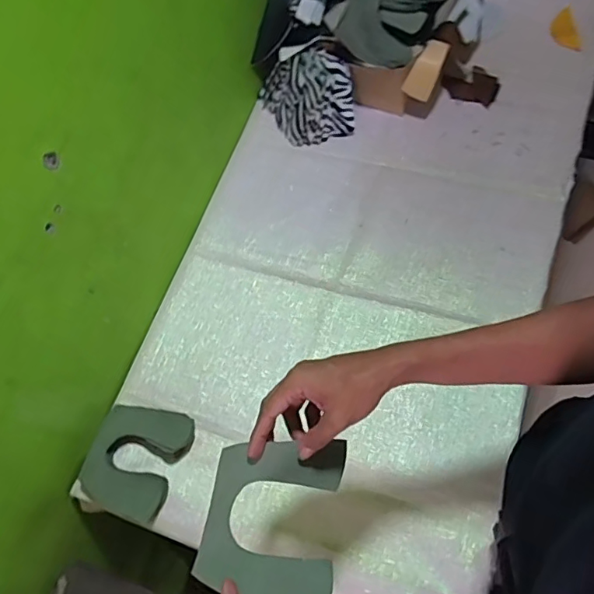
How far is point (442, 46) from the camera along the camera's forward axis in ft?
2.932

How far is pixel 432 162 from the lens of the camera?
93.7 centimetres

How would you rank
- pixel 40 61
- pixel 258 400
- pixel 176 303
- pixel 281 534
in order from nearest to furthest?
1. pixel 40 61
2. pixel 281 534
3. pixel 258 400
4. pixel 176 303

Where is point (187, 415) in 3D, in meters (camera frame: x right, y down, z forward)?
(-0.170, 0.185, 0.827)

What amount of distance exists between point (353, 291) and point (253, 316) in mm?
172

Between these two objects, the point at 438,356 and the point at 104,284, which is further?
the point at 104,284

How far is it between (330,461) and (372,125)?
0.681 metres

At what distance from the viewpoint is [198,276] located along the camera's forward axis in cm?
92.2

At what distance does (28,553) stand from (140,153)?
0.599m

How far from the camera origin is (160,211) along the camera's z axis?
0.867 metres

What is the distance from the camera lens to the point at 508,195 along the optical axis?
876 millimetres

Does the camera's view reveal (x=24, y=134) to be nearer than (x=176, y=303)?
Yes

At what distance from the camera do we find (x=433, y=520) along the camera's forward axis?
0.707m

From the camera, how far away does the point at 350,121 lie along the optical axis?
96.4 centimetres

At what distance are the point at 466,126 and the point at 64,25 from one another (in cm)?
67.5

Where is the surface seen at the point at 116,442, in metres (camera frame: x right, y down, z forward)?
(-0.265, 0.214, 0.785)

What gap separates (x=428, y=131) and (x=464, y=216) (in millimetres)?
193

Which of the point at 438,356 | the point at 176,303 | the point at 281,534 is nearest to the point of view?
the point at 438,356

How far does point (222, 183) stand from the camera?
96.3cm

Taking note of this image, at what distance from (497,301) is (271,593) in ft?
1.826

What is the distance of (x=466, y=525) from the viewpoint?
69.6cm

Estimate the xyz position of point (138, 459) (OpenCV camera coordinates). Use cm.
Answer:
(-23.9, 24.5, 80.1)

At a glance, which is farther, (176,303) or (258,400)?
(176,303)
